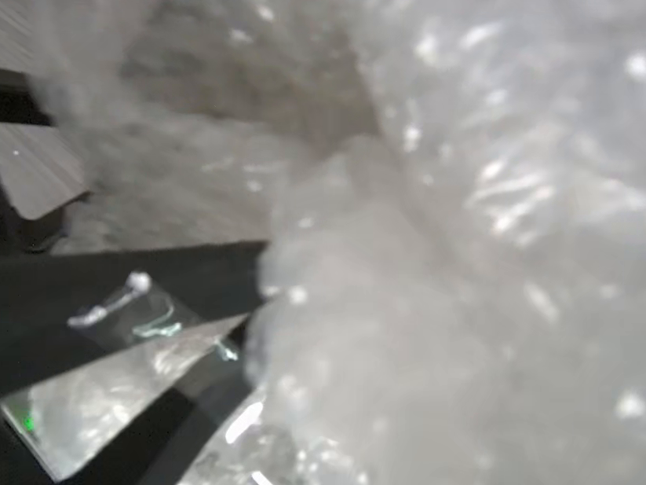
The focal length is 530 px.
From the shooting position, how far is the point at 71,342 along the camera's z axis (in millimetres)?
77

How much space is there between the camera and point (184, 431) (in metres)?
0.098

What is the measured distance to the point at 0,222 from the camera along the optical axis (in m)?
0.143

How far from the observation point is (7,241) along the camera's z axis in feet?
0.476
